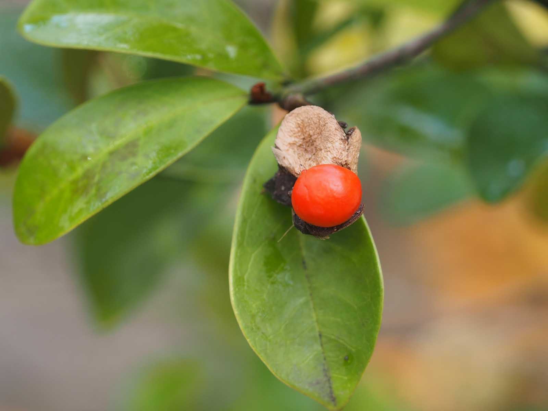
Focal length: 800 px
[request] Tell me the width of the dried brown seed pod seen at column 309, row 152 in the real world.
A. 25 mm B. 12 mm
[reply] B
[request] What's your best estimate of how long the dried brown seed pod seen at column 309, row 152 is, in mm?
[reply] 18 mm
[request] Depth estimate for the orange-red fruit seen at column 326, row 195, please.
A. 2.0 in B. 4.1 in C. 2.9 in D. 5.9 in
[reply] B
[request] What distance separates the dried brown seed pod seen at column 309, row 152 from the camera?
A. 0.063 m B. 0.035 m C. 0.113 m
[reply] C
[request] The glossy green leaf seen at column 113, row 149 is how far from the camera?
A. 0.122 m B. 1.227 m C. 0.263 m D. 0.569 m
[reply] A
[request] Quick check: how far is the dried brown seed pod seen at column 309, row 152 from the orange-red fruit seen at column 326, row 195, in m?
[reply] 0.010 m
